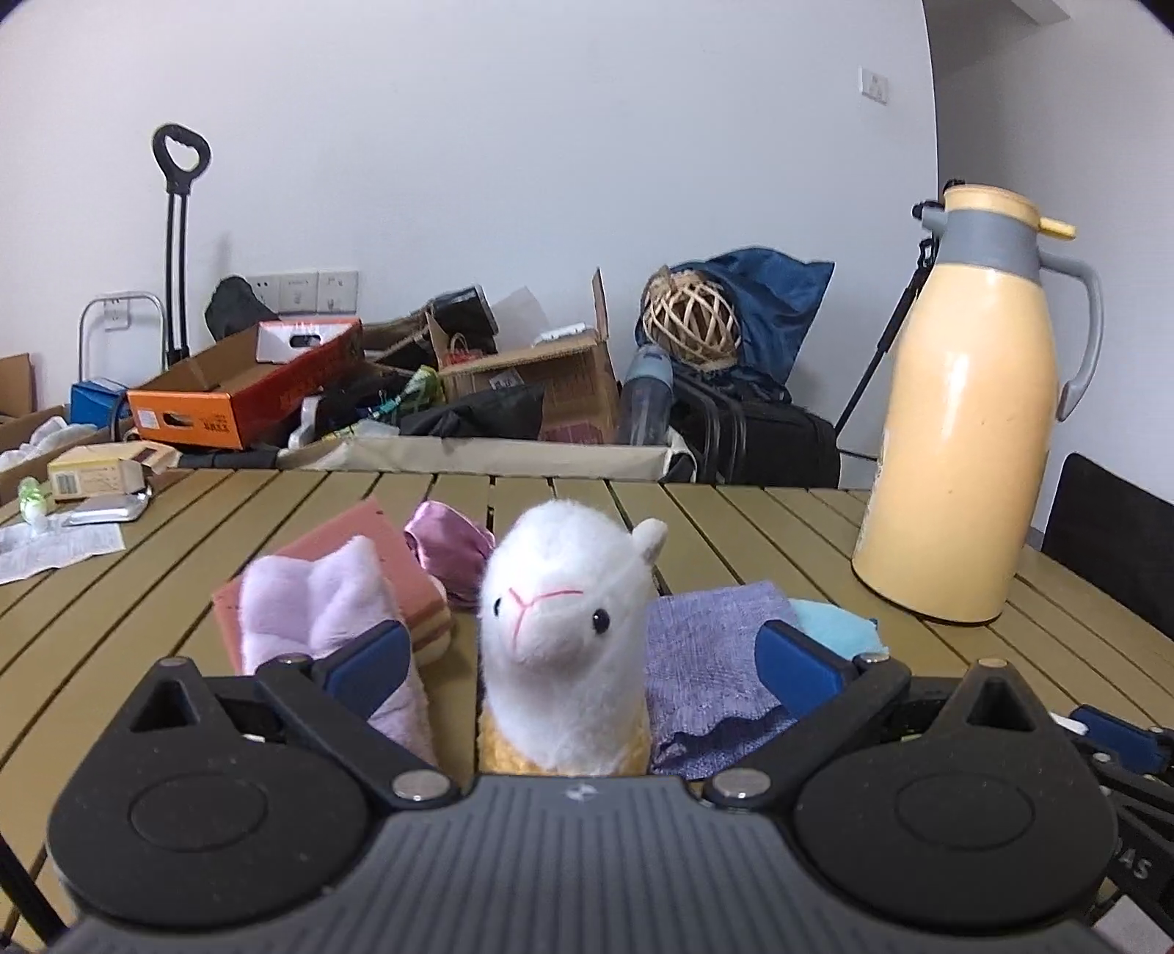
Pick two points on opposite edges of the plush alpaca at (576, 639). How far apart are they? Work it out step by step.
Real size ≈ 4.7 cm
Edge pixels: (480, 633), (645, 645)
Size in pixels = √((645 − 480)² + (645 − 633)²) = 165 px
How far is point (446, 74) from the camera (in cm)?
87.8
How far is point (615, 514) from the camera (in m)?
0.498
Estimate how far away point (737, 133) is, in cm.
100.6
